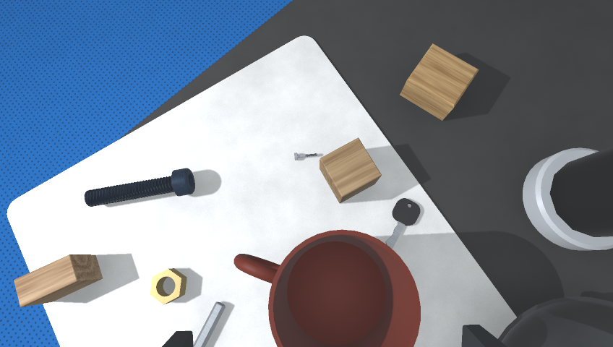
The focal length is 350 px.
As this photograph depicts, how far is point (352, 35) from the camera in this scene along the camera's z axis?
36.9 cm

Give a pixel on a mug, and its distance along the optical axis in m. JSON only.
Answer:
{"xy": [339, 293], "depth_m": 0.302}

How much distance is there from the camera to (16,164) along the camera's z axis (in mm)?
1300

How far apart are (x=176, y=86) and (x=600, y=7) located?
50.85 inches

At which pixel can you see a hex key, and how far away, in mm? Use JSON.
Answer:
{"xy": [209, 324], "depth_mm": 296}

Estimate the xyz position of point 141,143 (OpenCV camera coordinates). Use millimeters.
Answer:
(-165, -30, 346)

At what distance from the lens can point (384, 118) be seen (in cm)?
34.6

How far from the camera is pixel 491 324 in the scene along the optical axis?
0.972 ft

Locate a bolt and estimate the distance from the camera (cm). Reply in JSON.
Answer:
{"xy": [303, 155], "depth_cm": 33.2}

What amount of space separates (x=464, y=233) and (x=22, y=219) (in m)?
0.416

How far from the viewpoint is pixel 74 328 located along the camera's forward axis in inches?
12.08

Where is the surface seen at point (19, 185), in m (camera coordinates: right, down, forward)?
(-1.061, 0.044, 1.280)

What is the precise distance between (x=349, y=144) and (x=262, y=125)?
9.7 centimetres

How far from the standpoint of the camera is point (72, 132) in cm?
132.2

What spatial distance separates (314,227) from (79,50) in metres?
1.527

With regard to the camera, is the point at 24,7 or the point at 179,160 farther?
the point at 24,7

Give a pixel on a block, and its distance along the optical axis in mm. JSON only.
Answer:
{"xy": [349, 170], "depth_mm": 293}

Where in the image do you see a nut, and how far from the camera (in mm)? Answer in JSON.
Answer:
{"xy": [158, 285], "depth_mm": 304}

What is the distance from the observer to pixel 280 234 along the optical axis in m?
0.320

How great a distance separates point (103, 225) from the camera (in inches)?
12.90

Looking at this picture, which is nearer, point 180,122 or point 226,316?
point 226,316

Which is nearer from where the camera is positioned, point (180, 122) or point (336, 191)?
point (336, 191)
